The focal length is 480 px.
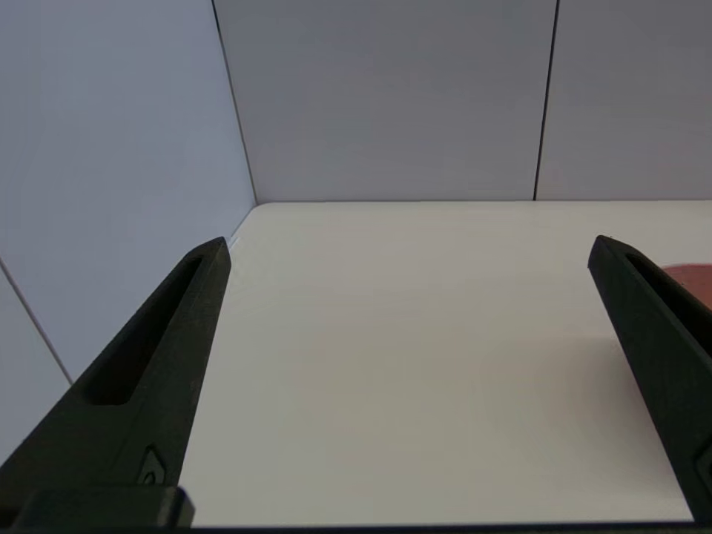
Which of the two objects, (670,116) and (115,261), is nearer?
(115,261)

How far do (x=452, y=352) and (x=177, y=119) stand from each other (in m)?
0.373

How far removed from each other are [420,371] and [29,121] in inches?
13.60

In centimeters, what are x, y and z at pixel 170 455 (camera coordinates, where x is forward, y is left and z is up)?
(8.2, 3.1, -3.2)

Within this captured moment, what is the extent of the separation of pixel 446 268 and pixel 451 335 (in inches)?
4.45

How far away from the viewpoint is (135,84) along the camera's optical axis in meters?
0.447

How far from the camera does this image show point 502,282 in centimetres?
50.4

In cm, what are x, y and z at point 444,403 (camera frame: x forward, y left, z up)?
(37.8, -7.1, -10.9)

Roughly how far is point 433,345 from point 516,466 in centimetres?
13.6

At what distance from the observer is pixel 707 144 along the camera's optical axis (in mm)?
578

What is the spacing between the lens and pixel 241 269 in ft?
1.909

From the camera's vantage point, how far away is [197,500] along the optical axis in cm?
33.1

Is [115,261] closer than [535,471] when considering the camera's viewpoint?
No

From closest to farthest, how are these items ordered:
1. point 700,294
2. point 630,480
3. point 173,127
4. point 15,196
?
point 630,480 < point 15,196 < point 700,294 < point 173,127

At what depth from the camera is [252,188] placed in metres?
0.716

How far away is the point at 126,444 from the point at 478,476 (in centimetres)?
30.2

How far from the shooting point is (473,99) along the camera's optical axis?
0.593m

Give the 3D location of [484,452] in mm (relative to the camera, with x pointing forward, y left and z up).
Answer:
(336, -92, -133)

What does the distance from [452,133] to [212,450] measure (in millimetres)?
469

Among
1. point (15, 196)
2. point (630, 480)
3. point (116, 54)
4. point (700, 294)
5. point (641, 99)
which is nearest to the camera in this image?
point (630, 480)

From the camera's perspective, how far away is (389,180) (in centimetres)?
67.7

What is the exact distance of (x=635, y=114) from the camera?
0.571m

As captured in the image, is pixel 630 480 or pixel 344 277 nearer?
pixel 630 480
